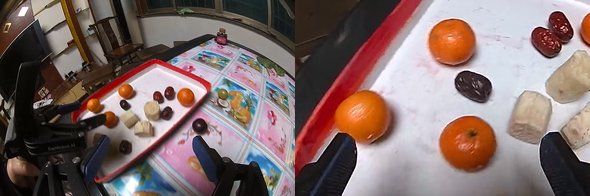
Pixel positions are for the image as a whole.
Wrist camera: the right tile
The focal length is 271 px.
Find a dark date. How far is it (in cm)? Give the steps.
Position in the image: (472, 85)
Edges: (454, 80), (491, 92)
Apparent span = √((491 − 454)² + (92 − 80)²) = 39 px
Real span ≈ 2.8 cm
Depth = focal length × real span ÷ apparent span = 271 × 2.8 ÷ 39 = 19.5 cm
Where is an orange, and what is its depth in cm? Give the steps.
Position in the image: (451, 42)
Edges: (427, 42), (476, 42)
Apparent span = 476 − 427 = 49 px
Real span ≈ 3.7 cm
Depth = focal length × real span ÷ apparent span = 271 × 3.7 ÷ 49 = 20.5 cm
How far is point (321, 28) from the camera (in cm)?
64.7
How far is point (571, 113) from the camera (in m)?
0.191
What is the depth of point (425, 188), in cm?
15.6
